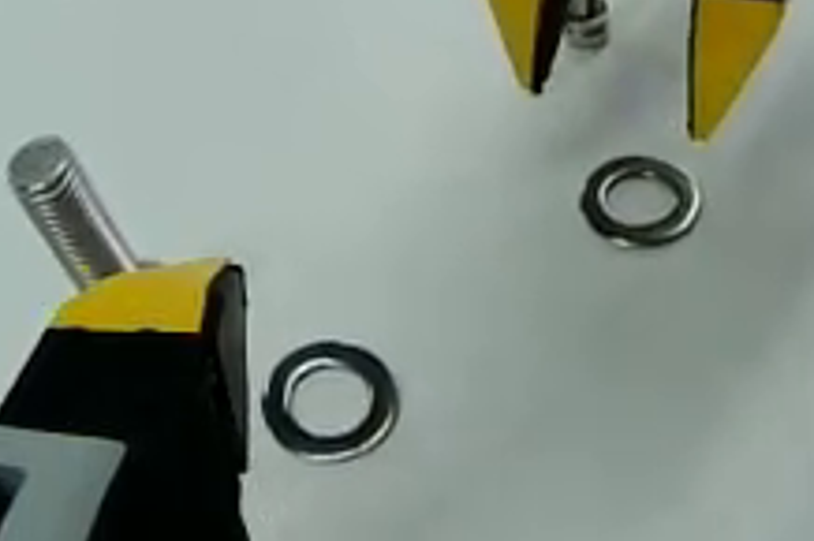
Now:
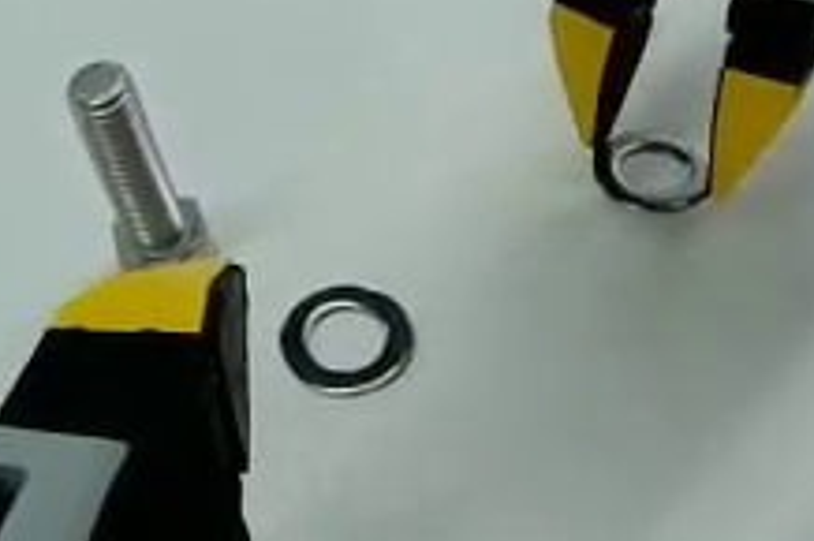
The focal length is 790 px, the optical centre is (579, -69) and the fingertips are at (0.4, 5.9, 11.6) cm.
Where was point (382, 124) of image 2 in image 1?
[344, 148]
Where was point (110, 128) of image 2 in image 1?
[56, 210]
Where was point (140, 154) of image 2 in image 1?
[92, 229]
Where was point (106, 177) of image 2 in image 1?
[60, 254]
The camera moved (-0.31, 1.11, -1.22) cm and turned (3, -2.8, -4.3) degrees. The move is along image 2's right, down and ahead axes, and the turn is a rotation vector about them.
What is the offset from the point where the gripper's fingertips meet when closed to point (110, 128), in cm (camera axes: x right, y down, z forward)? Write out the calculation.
Same point in image 1: (56, 210)
Lens distortion: too large to triangulate
Estimated depth ≈ 16.8 cm
Right of the camera ≈ -11.7 cm
Down from the camera ≈ 4.9 cm
Offset = (right, down, depth) − fingertips = (-11.7, 4.9, 16.8) − (0.4, 5.9, 11.6) = (-12.1, -1.0, 5.2) cm
Would the fingertips close on that exact spot? no
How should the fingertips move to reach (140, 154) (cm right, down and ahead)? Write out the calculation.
Same point in image 1: (92, 229)
Lens distortion: too large to triangulate
Estimated depth ≈ 17.7 cm
Right of the camera ≈ -11.5 cm
Down from the camera ≈ 5.8 cm
Offset = (right, down, depth) − fingertips = (-11.5, 5.8, 17.7) − (0.4, 5.9, 11.6) = (-11.9, -0.1, 6.1) cm
Would the fingertips close on that exact spot? no
